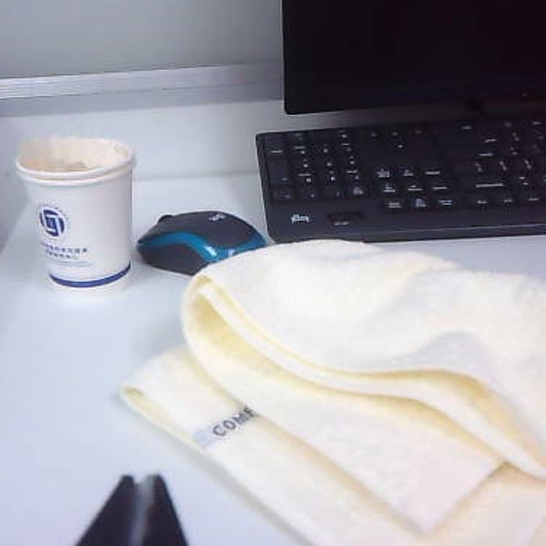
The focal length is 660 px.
To bring the paper cup to the middle of the view, should the image content be dragged right or left?
right
Picture this frame reflected across its vertical center line. On which side of the paper cup, left or right, does the blue mouse land?
left
If you ran np.flipud on the photo, which side would the cloth at (414, 400) appear on, left or right?
right
